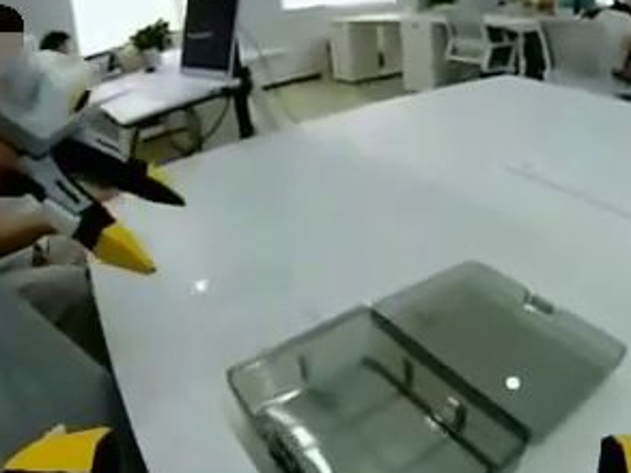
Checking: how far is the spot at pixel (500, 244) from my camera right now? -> 457 mm
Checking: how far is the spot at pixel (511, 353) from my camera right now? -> 292 mm
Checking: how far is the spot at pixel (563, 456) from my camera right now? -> 235 mm
